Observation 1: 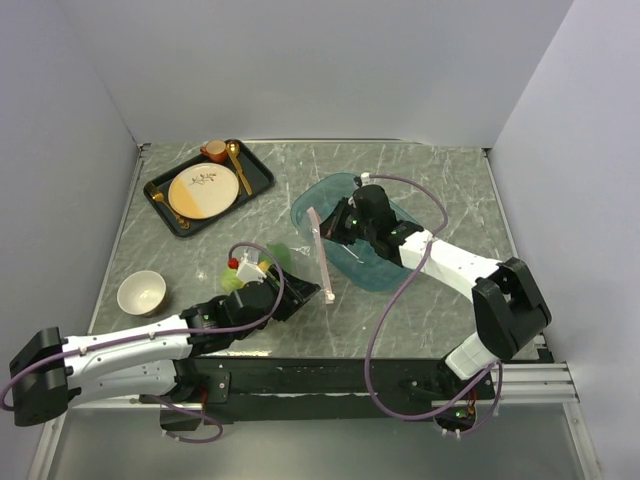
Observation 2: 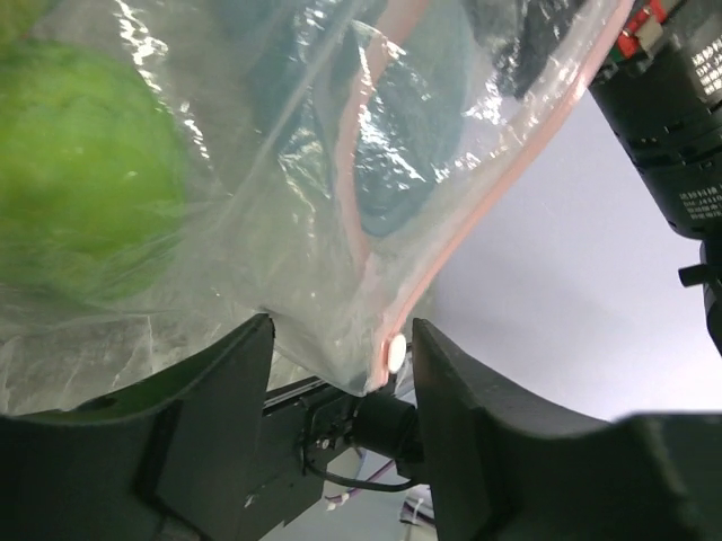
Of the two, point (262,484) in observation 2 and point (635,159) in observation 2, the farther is point (262,484) in observation 2.
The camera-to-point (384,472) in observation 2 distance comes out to 22.6 in.
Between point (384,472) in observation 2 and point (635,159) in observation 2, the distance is 19.5 in.
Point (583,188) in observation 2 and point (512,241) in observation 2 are 5.0 in apart.
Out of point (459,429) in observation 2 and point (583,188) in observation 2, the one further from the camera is point (583,188) in observation 2.
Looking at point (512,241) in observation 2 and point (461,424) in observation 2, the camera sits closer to point (461,424) in observation 2.
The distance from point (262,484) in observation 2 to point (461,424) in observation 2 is 13.6 in.
